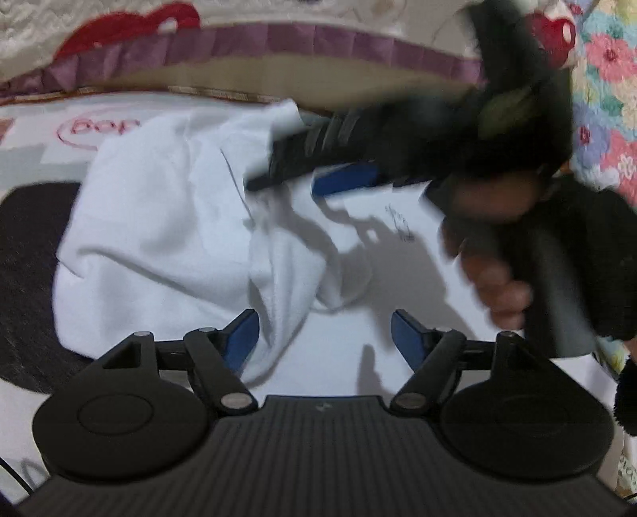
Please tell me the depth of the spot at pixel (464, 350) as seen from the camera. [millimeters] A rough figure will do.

88 millimetres

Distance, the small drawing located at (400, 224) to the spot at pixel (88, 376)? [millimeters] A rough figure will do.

308 millimetres

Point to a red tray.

This photo doesn't show any red tray.

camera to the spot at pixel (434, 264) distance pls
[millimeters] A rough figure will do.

304 millimetres

